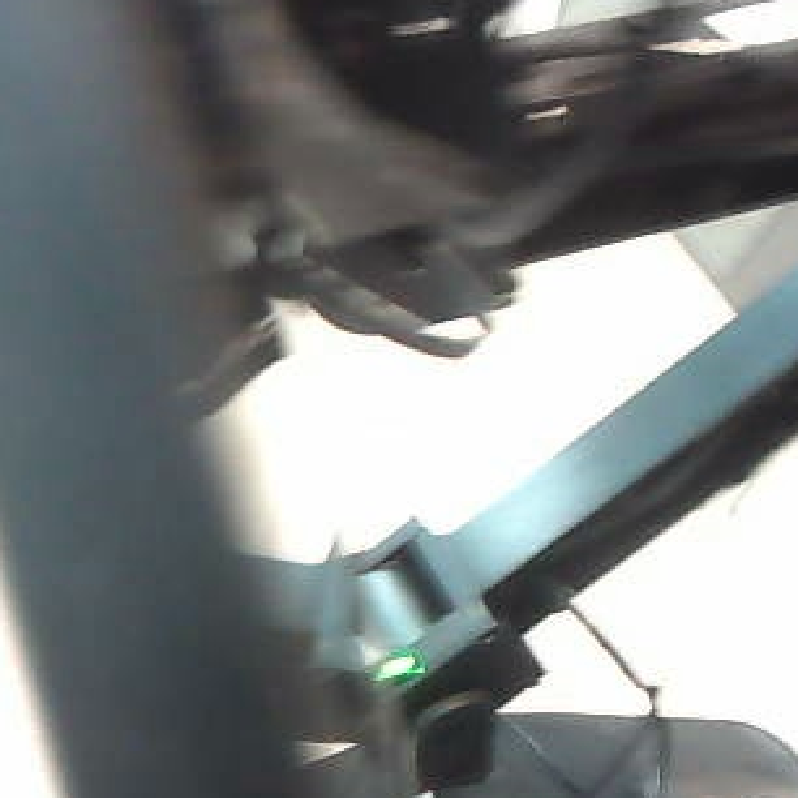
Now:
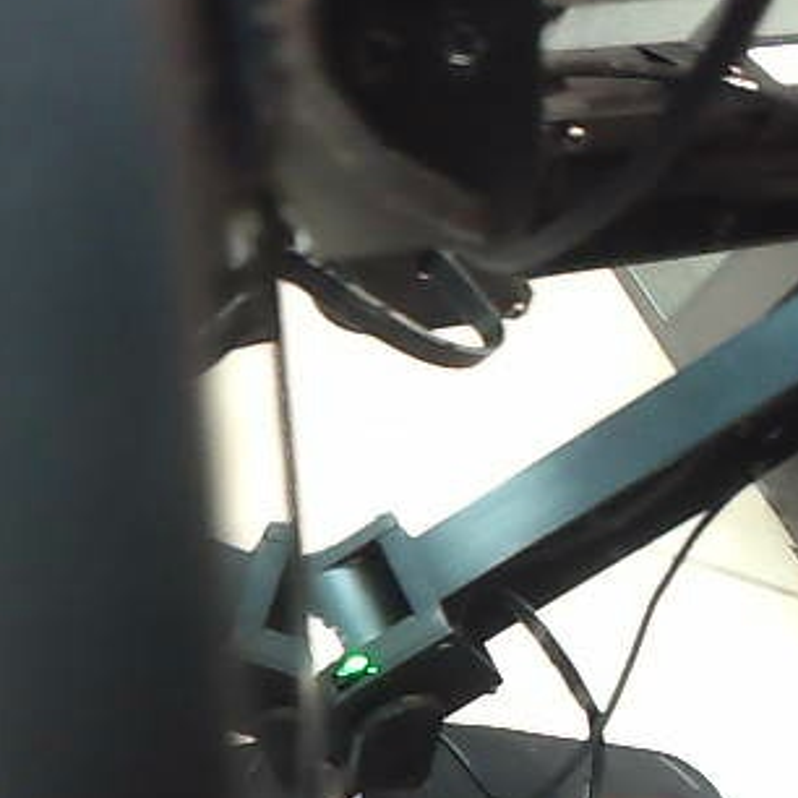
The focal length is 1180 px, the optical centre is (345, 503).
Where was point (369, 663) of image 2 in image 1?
[415, 663]
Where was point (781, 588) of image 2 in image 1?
out of view
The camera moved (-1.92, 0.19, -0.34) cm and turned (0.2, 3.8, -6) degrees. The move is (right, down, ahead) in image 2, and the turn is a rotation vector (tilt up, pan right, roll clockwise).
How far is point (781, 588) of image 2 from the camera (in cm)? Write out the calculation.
In image 1: out of view, so can't triangulate
Depth by eye ≈ 330.4 cm
